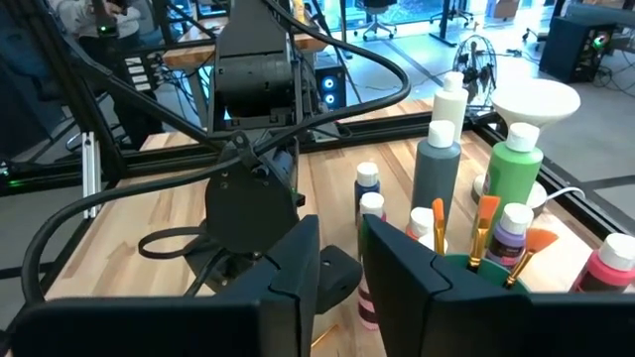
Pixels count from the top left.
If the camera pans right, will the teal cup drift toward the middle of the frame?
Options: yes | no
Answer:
yes
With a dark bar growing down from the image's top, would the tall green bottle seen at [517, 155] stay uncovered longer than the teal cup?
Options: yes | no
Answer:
no
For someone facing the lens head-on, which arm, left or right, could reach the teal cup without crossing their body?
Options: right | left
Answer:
left
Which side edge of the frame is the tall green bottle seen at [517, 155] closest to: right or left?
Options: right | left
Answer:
right
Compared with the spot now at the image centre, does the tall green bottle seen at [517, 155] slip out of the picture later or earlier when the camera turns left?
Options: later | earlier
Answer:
earlier
